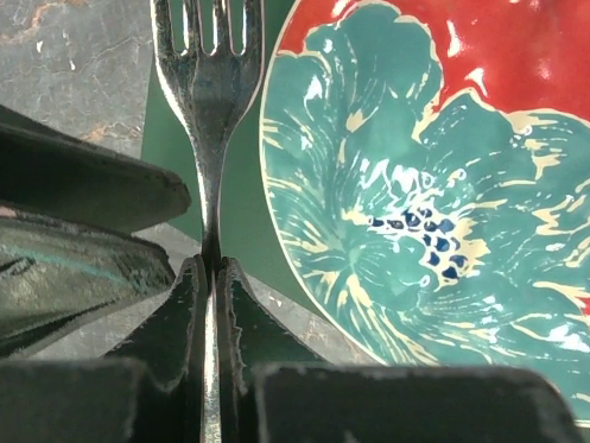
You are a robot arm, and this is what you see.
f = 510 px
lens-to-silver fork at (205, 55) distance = 13.6 cm
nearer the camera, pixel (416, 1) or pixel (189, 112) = pixel (189, 112)
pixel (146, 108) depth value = 34.2 cm
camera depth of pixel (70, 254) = 11.9 cm
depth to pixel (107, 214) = 16.1 cm
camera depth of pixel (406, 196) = 24.7 cm
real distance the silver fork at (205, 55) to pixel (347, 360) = 21.7 cm
